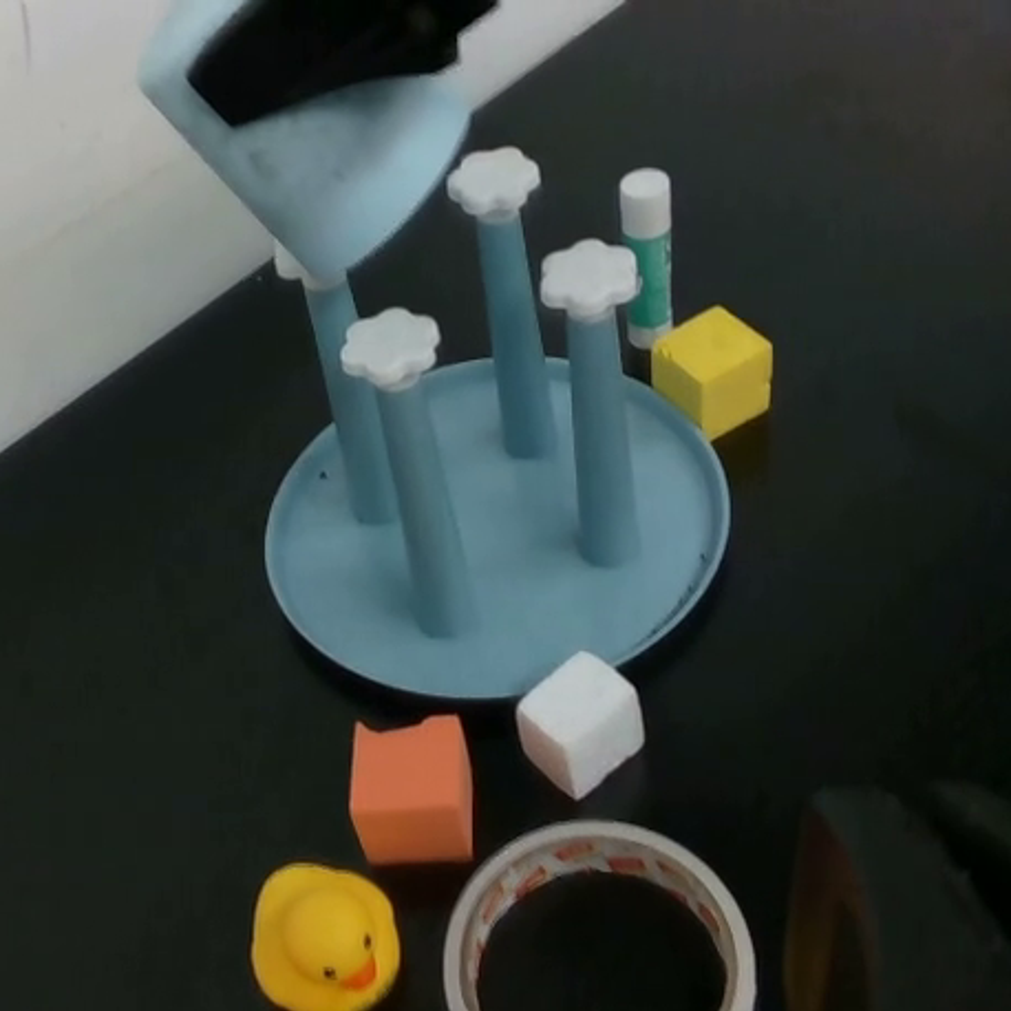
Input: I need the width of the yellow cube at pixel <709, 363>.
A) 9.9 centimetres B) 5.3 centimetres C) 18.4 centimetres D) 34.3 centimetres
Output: B
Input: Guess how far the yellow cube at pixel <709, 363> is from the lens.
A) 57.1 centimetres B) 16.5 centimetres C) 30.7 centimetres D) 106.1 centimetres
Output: A
